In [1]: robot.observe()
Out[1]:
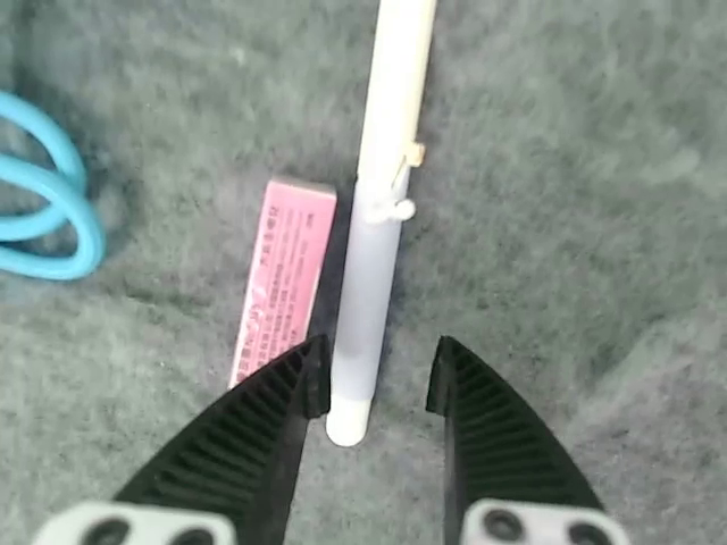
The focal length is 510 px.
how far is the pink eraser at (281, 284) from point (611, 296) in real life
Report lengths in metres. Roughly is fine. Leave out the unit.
0.08
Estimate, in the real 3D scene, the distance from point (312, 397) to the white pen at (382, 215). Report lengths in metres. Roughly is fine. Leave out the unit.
0.05
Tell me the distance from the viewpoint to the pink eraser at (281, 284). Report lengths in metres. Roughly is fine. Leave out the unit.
0.12
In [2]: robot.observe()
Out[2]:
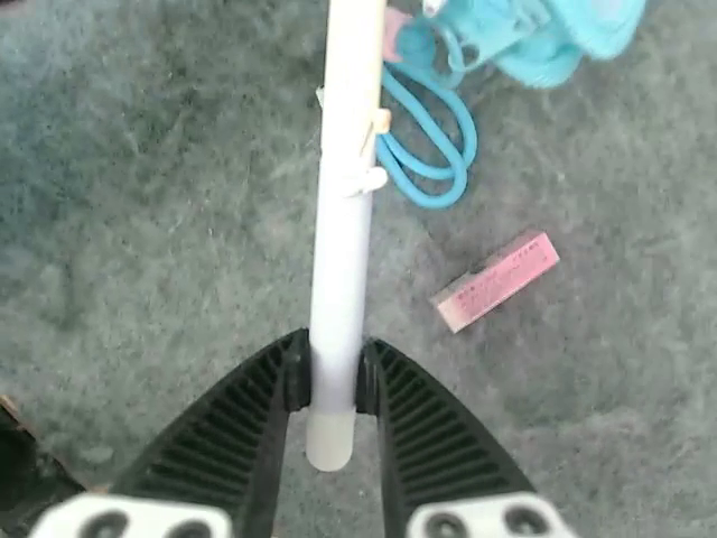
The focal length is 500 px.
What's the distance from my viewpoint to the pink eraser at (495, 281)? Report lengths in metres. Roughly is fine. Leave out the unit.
0.23
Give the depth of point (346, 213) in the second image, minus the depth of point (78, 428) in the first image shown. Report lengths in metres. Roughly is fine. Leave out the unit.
-0.03
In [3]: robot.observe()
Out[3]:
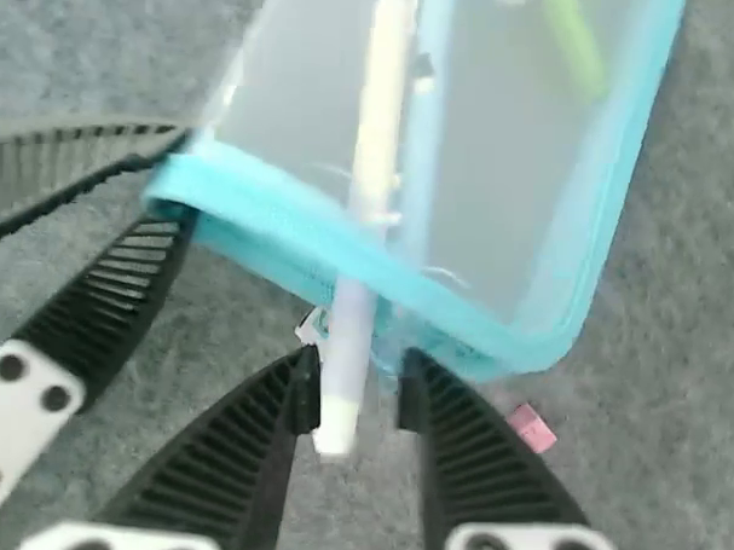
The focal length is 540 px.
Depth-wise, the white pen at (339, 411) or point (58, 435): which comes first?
white pen at (339, 411)
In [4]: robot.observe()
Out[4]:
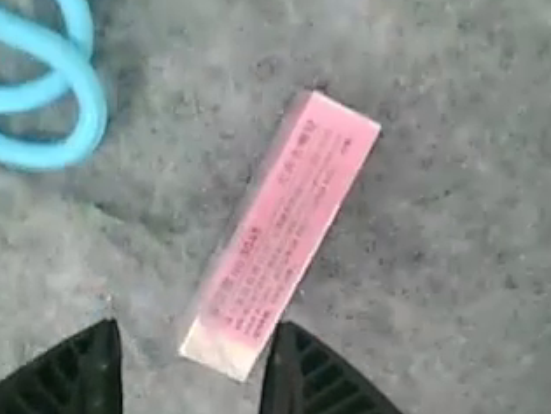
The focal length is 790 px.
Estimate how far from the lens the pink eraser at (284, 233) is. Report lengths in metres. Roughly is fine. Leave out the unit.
0.16
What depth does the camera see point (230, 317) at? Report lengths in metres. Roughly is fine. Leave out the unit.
0.16
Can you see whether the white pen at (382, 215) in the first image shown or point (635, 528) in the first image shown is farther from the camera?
point (635, 528) in the first image shown
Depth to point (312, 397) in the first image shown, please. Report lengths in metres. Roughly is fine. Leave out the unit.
0.12
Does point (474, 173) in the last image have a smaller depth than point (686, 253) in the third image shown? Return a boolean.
true
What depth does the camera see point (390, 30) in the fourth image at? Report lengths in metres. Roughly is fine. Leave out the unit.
0.17
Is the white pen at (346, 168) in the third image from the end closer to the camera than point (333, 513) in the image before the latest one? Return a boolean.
true
